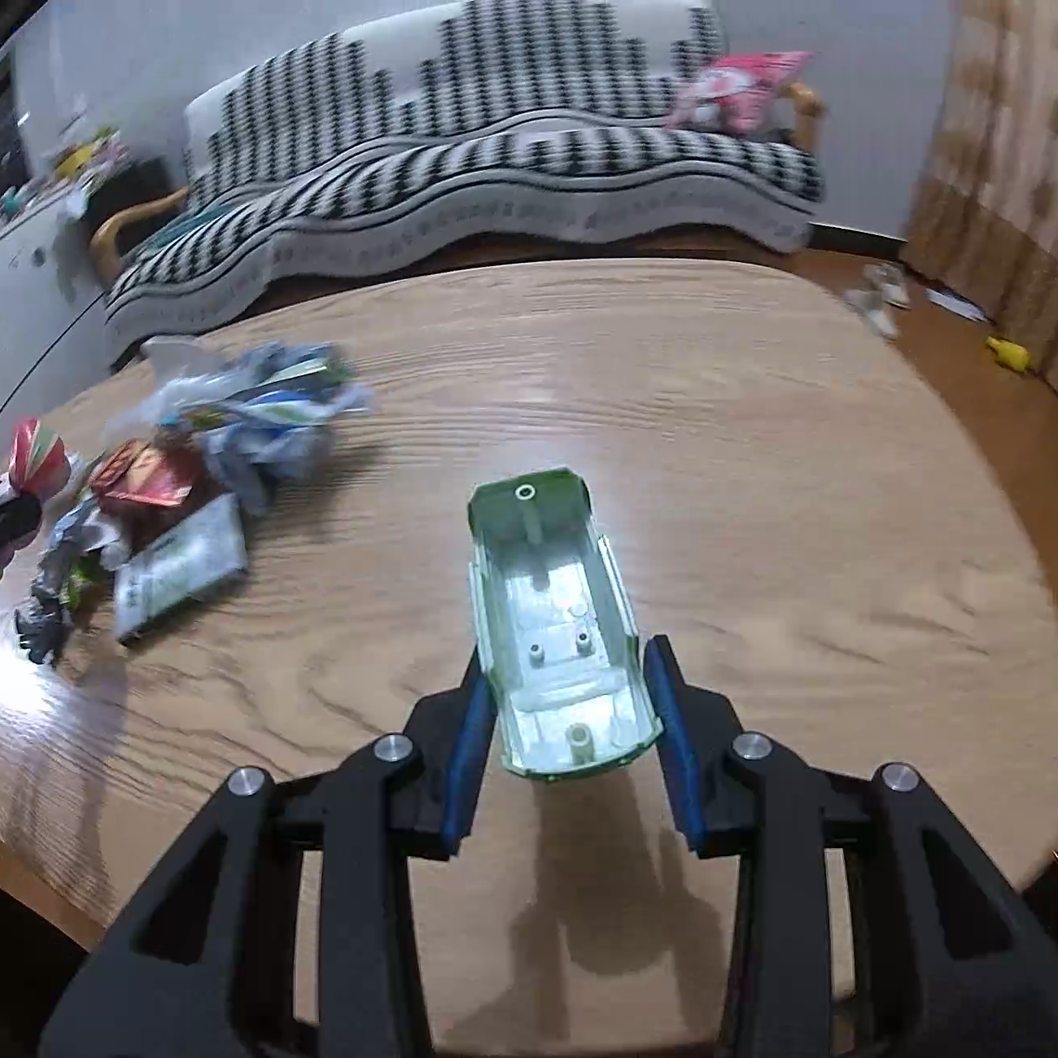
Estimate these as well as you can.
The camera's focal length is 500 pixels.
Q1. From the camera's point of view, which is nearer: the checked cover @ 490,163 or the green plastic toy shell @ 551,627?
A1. the green plastic toy shell

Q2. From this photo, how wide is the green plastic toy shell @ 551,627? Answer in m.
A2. 0.036 metres

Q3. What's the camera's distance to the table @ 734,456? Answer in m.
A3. 0.255 metres

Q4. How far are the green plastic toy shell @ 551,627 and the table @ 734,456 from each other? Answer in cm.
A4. 17.6 centimetres

